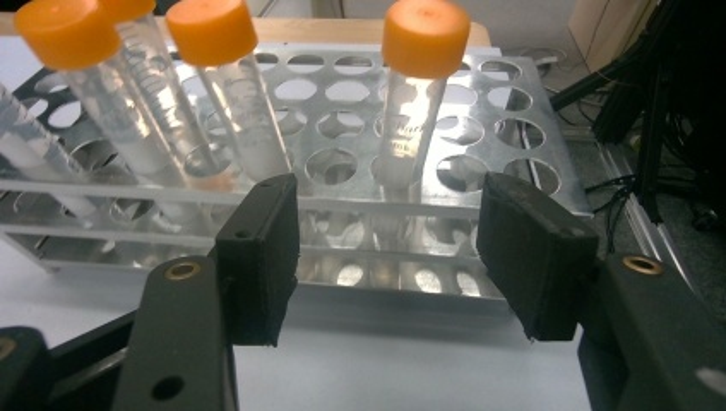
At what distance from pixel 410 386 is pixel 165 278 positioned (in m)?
0.12

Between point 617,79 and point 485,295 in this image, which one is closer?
point 485,295

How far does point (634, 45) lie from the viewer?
1065mm

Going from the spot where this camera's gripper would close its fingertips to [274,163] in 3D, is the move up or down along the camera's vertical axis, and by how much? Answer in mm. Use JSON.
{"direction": "up", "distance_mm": 21}

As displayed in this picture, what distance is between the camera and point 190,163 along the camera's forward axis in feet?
0.45

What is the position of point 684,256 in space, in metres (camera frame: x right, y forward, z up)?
(0.865, 0.994, -0.136)

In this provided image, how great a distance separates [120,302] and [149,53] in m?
0.12

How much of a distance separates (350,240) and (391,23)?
8.3 centimetres

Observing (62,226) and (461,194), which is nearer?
(461,194)

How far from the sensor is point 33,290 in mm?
188

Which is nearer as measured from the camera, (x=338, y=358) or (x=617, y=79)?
(x=338, y=358)

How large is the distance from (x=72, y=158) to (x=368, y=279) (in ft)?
0.42

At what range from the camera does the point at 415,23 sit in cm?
8.6

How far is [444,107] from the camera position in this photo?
15.7 cm

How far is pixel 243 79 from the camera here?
0.10 meters

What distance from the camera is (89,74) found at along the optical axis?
0.10 metres

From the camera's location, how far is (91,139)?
14.7 centimetres

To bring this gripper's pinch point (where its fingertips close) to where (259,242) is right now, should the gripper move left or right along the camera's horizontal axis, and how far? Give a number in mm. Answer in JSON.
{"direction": "left", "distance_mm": 28}

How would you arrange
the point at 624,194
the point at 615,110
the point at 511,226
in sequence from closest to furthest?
the point at 511,226 → the point at 624,194 → the point at 615,110

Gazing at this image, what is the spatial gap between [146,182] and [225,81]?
5.7 centimetres

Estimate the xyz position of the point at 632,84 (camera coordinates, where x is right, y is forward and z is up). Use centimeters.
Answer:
(82.3, 112.4, 36.8)

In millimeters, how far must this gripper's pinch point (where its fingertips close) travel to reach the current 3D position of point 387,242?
31

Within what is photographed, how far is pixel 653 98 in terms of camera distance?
108.3cm

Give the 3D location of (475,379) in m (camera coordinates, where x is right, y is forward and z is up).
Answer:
(0.047, 0.155, -0.073)

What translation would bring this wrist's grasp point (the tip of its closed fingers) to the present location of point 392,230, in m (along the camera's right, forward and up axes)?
(0.002, 0.026, -0.003)

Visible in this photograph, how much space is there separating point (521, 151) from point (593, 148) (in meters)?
1.39

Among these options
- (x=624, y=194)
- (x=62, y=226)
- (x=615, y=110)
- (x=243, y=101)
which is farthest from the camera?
(x=615, y=110)
